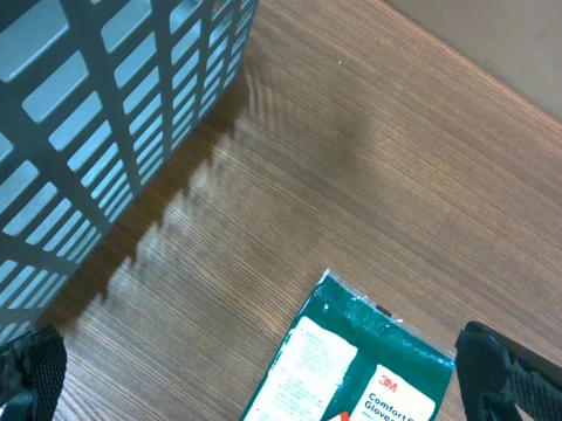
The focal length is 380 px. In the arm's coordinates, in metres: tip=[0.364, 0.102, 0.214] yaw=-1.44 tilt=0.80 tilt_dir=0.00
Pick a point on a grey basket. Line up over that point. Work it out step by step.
Grey basket: pixel (53, 92)
Where the gripper would land: (225, 342)
Gap right in the image: about -0.069 m
Gap up in the image: about 0.080 m
Image right, in the arm's axes = (cos(yaw), sin(yaw)) = (cos(-1.44), sin(-1.44)) = (0.130, -0.991)
Image up, in the arm's axes = (-sin(yaw), cos(yaw)) = (0.991, 0.130)
Move = gap right * image right + gap up * image up = -0.069 * (0.130, -0.991) + 0.080 * (0.991, 0.130) = (0.070, 0.079) m
New position = tip + move = (0.364, 0.102) + (0.070, 0.079) = (0.434, 0.181) m
Distance to move = sqrt(0.070^2 + 0.079^2) = 0.106 m
Lined up to begin with (within 0.02 m)? 0.106 >= 0.02, so no
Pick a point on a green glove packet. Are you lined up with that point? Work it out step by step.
Green glove packet: pixel (354, 370)
Where the gripper would land: (225, 342)
Gap right in the image: about 0.102 m
Gap up in the image: about -0.020 m
Image right, in the arm's axes = (cos(yaw), sin(yaw)) = (cos(-1.44), sin(-1.44)) = (0.130, -0.991)
Image up, in the arm's axes = (-sin(yaw), cos(yaw)) = (0.991, 0.130)
Move = gap right * image right + gap up * image up = 0.102 * (0.130, -0.991) + (-0.020) * (0.991, 0.130) = (-0.007, -0.104) m
New position = tip + move = (0.364, 0.102) + (-0.007, -0.104) = (0.357, -0.002) m
Distance to move = sqrt((-0.007)^2 + (-0.104)^2) = 0.104 m
Lined up (within 0.02 m)? 0.104 >= 0.02, so no
